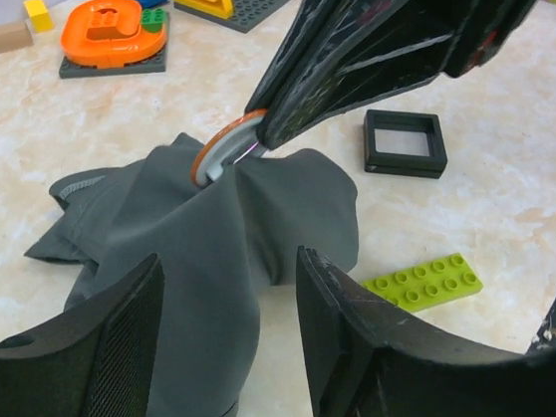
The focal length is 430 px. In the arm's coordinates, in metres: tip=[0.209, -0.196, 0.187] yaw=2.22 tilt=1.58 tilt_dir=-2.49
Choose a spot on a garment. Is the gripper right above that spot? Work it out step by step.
Garment: pixel (225, 231)
Spot straight below the gripper: (240, 319)
Offset right in the picture ≈ -0.004 m
Offset up in the picture ≈ 0.021 m
Picture right, in the arm's axes = (cos(yaw), sin(yaw)) = (cos(2.22), sin(2.22)) = (-0.605, 0.797)
Picture up, in the arm's axes = (-sin(yaw), cos(yaw)) = (-0.797, -0.605)
Move = offset right * picture right + offset up * picture up = -0.004 * (-0.605, 0.797) + 0.021 * (-0.797, -0.605) = (-0.014, -0.016) m
Target = tip + move = (0.209, -0.196) + (-0.014, -0.016) = (0.195, -0.212) m
Distance to move = sqrt((-0.014)^2 + (-0.016)^2) = 0.021 m
Lined up (within 0.02 m)? 0.021 >= 0.02, so no
